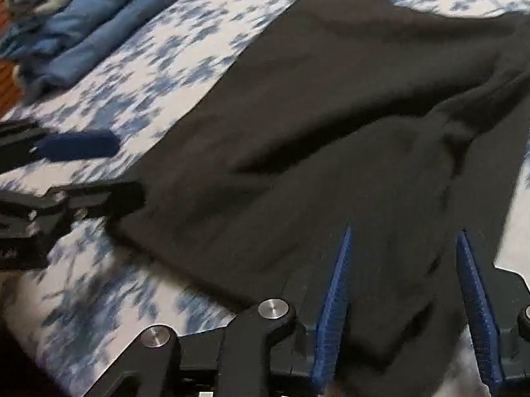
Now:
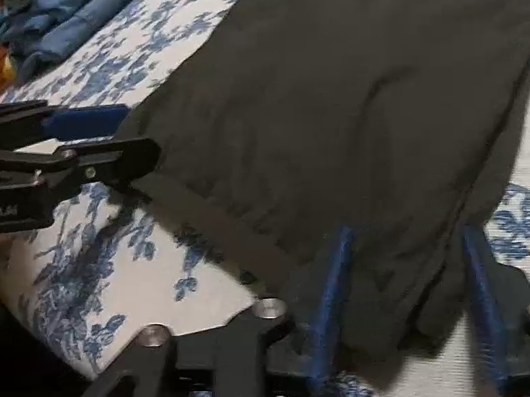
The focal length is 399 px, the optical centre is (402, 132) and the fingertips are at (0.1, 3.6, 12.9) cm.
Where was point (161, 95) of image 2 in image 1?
[162, 148]
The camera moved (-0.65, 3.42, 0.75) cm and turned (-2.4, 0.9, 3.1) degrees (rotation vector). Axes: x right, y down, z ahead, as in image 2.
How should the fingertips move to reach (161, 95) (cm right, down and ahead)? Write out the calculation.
Match in image 1: (162, 148)
Lens distortion: too large to triangulate
Estimated depth ≈ 20.9 cm
Right of the camera ≈ -14.6 cm
Down from the camera ≈ -2.2 cm
Offset = (right, down, depth) - fingertips = (-14.6, -2.2, 20.9) - (0.1, 3.6, 12.9) = (-14.7, -5.8, 8.0) cm
If I closed now, would that point be between the fingertips? no
